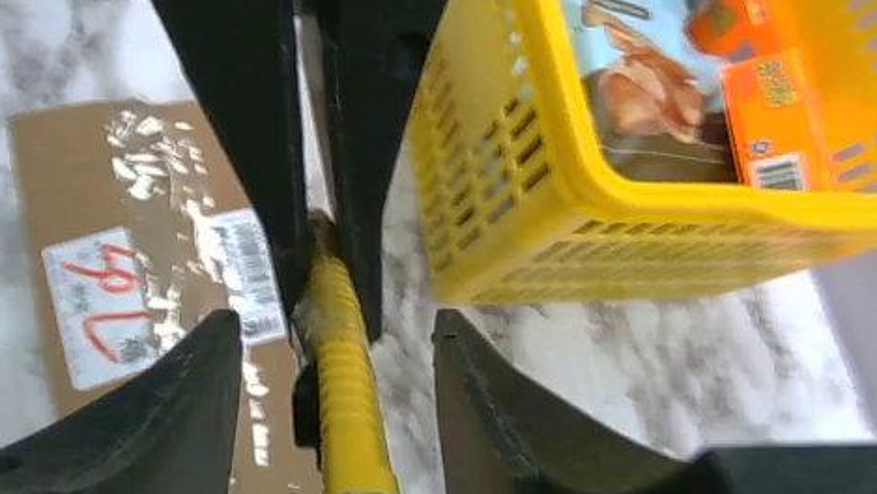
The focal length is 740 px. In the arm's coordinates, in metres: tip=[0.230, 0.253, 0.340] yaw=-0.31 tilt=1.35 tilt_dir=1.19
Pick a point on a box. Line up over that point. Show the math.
Box: pixel (144, 236)
Going straight down, the gripper lands at: (337, 327)
Gap right in the image ≈ -0.042 m
Gap up in the image ≈ 0.121 m
Image right, in the arm's axes = (cos(yaw), sin(yaw)) = (cos(-0.31), sin(-0.31)) = (0.952, -0.305)
Image up, in the arm's axes = (-sin(yaw), cos(yaw)) = (0.305, 0.952)
Move = gap right × image right + gap up × image up = -0.042 × (0.952, -0.305) + 0.121 × (0.305, 0.952) = (-0.003, 0.128) m
Goal = tip + move = (0.230, 0.253) + (-0.003, 0.128) = (0.227, 0.381) m
Length of the move = √((-0.003)² + 0.128²) = 0.128 m
Lined up to begin with (within 0.02 m)? 0.128 ≥ 0.02, so no
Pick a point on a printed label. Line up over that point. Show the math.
Printed label: pixel (94, 274)
Going straight down, the gripper lands at: (337, 327)
Gap right in the image ≈ -0.064 m
Gap up in the image ≈ 0.097 m
Image right, in the arm's axes = (cos(yaw), sin(yaw)) = (cos(-0.31), sin(-0.31)) = (0.952, -0.305)
Image up, in the arm's axes = (-sin(yaw), cos(yaw)) = (0.305, 0.952)
Move = gap right × image right + gap up × image up = -0.064 × (0.952, -0.305) + 0.097 × (0.305, 0.952) = (-0.031, 0.112) m
Goal = tip + move = (0.230, 0.253) + (-0.031, 0.112) = (0.199, 0.365) m
Length of the move = √((-0.031)² + 0.112²) = 0.116 m
Lined up to begin with (within 0.02 m)? 0.116 ≥ 0.02, so no
